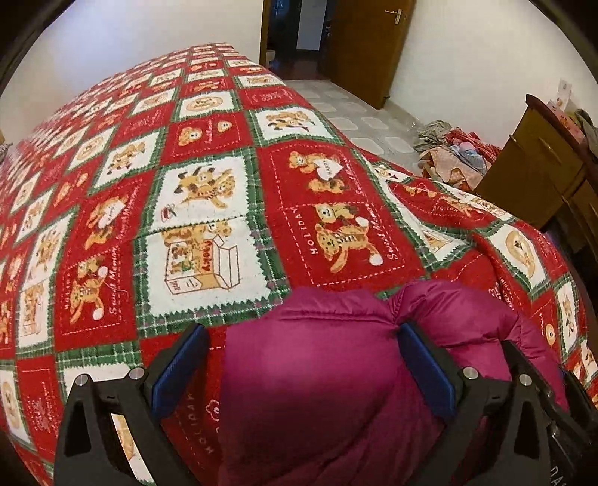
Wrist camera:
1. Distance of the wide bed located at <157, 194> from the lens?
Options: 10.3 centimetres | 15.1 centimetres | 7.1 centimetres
15.1 centimetres
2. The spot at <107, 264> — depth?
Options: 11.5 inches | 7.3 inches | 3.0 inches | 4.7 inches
4.7 inches
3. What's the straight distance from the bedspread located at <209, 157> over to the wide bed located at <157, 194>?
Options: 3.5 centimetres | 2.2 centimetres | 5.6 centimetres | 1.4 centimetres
5.6 centimetres
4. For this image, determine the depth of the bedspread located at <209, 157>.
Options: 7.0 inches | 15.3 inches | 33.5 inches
7.0 inches
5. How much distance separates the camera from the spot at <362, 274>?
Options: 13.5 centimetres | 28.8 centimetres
13.5 centimetres
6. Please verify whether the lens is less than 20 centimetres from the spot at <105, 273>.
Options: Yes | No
Yes
